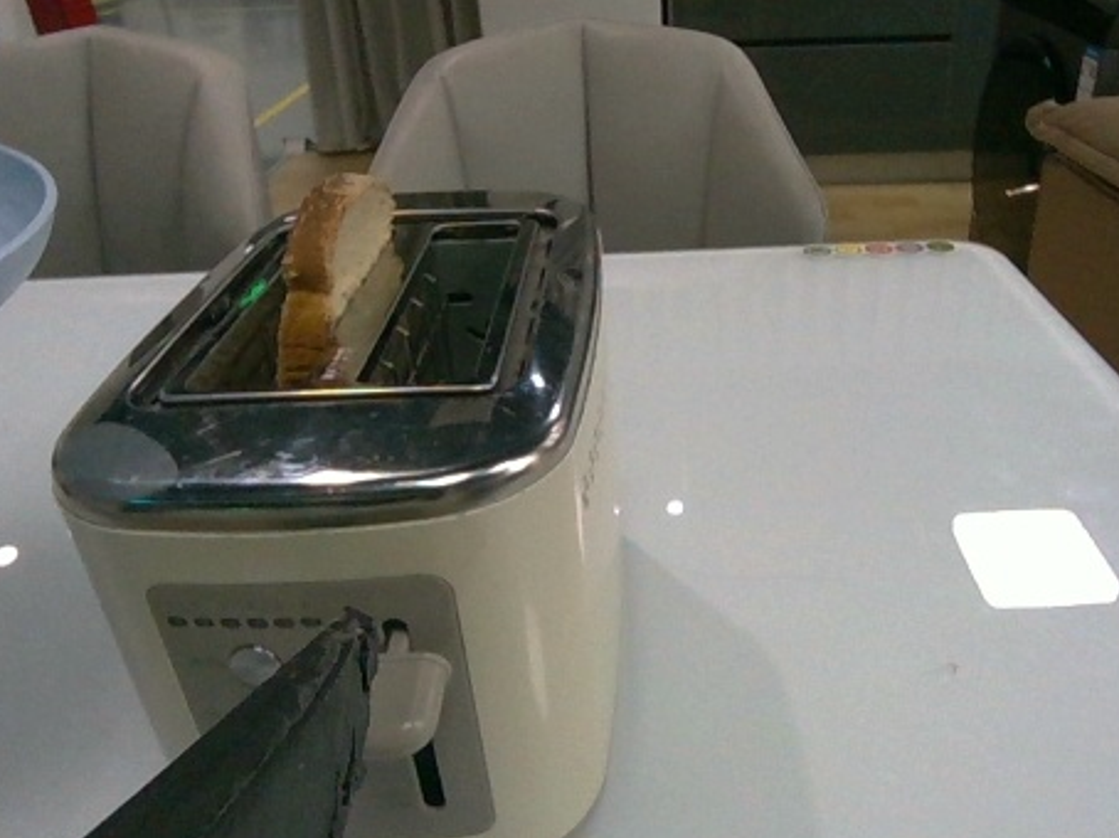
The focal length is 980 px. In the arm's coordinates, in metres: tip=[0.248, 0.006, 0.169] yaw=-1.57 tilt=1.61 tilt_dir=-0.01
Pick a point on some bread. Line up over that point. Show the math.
Bread: at (336, 255)
Spot straight below the gripper: below the image
Gap right in the image ≈ -0.116 m
Gap up in the image ≈ 0.235 m
Image right, in the arm's axes = (cos(yaw), sin(yaw)) = (cos(-1.57), sin(-1.57)) = (0.001, -1.000)
Image up, in the arm's axes = (-sin(yaw), cos(yaw)) = (1.000, 0.001)
Move = gap right · image right + gap up · image up = -0.116 · (0.001, -1.000) + 0.235 · (1.000, 0.001) = (0.235, 0.116) m
New position = tip + move = (0.248, 0.006) + (0.235, 0.116) = (0.483, 0.122) m
Distance to move = √(0.235² + 0.116²) = 0.262 m
Already lined up (within 0.02 m)? 0.262 ≥ 0.02, so no
